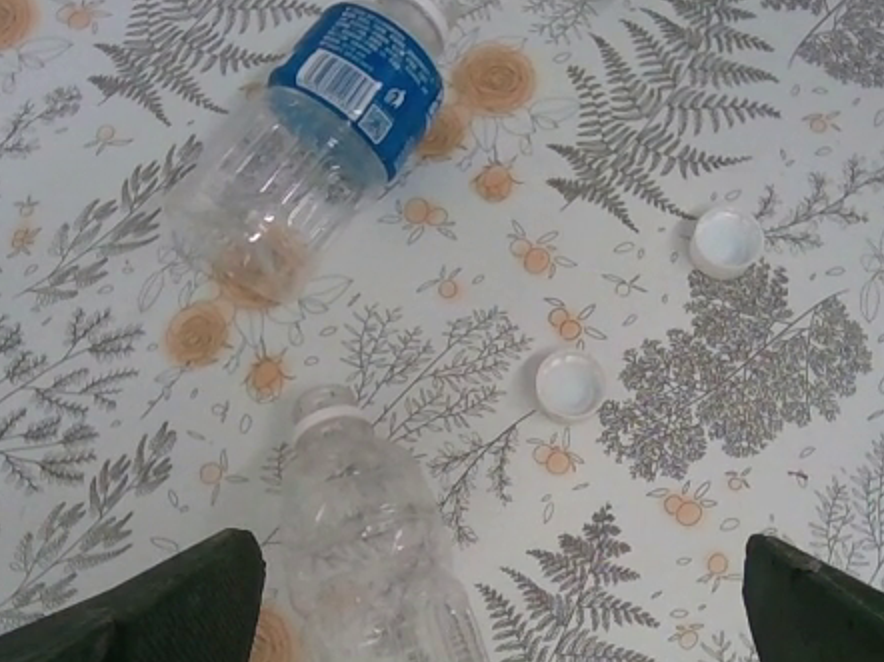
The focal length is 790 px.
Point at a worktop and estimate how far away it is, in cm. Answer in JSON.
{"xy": [821, 89], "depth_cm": 38.4}
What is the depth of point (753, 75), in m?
0.385
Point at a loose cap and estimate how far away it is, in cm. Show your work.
Pixel: (727, 243)
Opposite edges: (692, 229), (759, 259)
Size in pixels = √((759 - 692)² + (259 - 229)²) = 73 px
Physical size ≈ 3.3 cm
Depth = focal length · physical size / size in pixels = 790 · 3.3 / 73 = 35.7 cm
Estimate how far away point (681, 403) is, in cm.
34.7
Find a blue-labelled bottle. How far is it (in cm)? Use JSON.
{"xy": [311, 149], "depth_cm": 35.6}
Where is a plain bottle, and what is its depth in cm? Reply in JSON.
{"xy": [385, 629], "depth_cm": 32.4}
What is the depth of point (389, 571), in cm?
33.0
